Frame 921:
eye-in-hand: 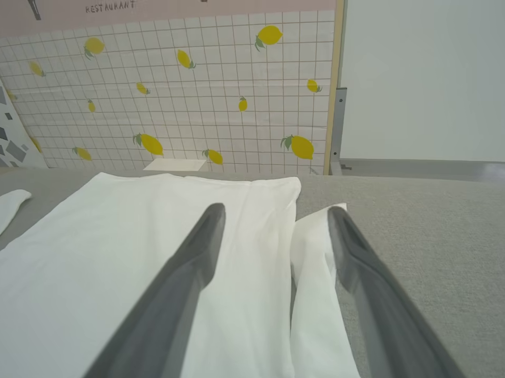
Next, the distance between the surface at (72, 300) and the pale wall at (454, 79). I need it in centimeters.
approximately 114.7 centimetres
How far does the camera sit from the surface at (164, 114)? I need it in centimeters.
approximately 96.6 centimetres
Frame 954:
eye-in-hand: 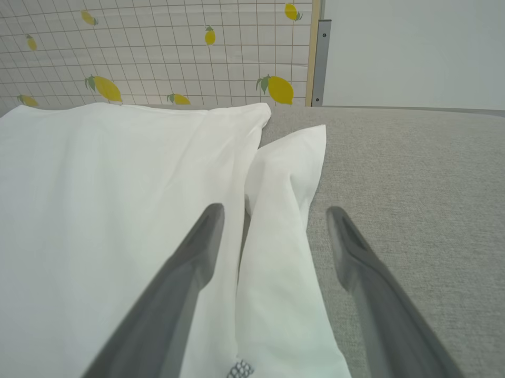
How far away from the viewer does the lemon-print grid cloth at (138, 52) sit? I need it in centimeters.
approximately 80.8 centimetres
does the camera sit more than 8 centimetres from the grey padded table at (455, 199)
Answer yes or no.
yes
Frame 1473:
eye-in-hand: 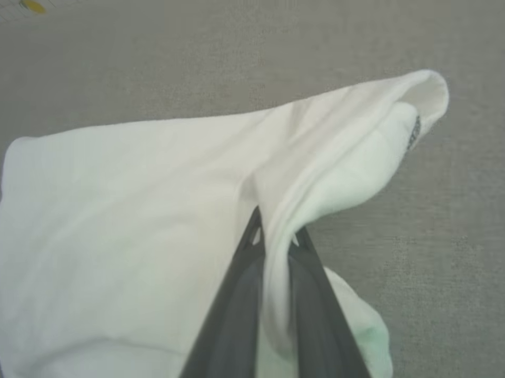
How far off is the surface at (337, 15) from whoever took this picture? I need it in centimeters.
approximately 25.2 centimetres
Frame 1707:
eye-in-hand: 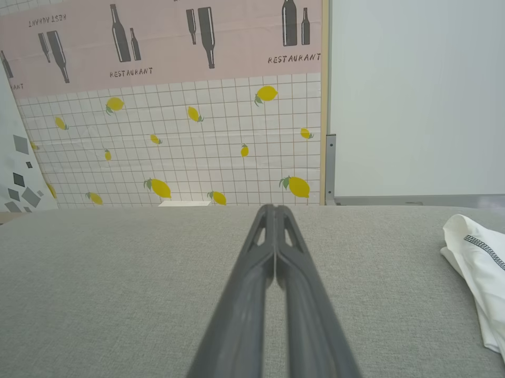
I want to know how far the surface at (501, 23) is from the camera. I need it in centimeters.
approximately 80.1 centimetres
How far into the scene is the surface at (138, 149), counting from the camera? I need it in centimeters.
approximately 108.2 centimetres
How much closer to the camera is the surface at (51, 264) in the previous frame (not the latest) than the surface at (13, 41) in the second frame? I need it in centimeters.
61.9 centimetres
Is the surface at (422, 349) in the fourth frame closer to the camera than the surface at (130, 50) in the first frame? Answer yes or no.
yes
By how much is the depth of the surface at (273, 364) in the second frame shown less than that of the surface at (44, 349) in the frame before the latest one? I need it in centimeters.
8.4 centimetres
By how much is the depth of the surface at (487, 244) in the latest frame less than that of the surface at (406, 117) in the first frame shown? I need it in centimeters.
66.0 centimetres
